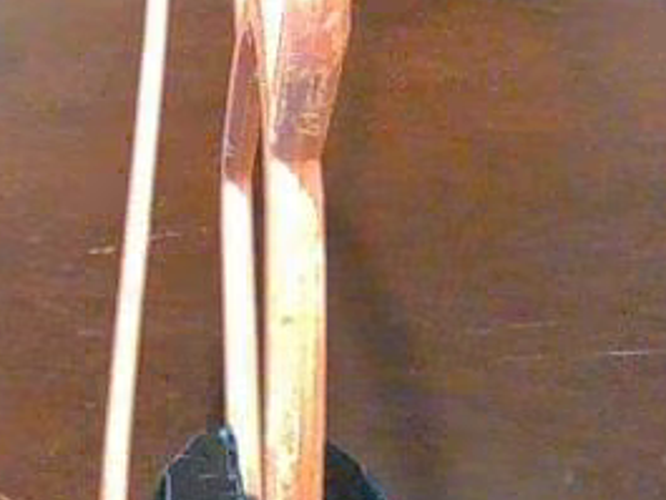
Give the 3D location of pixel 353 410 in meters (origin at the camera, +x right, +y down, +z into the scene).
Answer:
(0.004, 0.036, 0.228)

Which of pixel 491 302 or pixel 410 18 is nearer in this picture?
pixel 491 302

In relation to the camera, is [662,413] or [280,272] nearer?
[280,272]

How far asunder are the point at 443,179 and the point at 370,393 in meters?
0.070

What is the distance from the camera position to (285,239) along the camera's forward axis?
7.6 centimetres

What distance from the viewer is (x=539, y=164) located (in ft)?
0.898

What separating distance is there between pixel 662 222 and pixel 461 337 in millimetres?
55

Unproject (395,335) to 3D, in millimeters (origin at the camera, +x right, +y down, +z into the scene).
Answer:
(14, 20, 242)

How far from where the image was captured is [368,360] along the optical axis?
0.237m

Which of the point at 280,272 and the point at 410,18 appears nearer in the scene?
the point at 280,272

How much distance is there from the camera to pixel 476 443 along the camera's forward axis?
216 mm

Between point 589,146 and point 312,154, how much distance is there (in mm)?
211

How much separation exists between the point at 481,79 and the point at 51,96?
0.489 ft

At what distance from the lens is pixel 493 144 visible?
283 mm

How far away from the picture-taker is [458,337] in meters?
0.237

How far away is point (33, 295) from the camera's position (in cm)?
28.0

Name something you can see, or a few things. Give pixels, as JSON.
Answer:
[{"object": "pink hanger", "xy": [292, 111]}]

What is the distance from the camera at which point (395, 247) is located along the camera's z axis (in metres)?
0.262
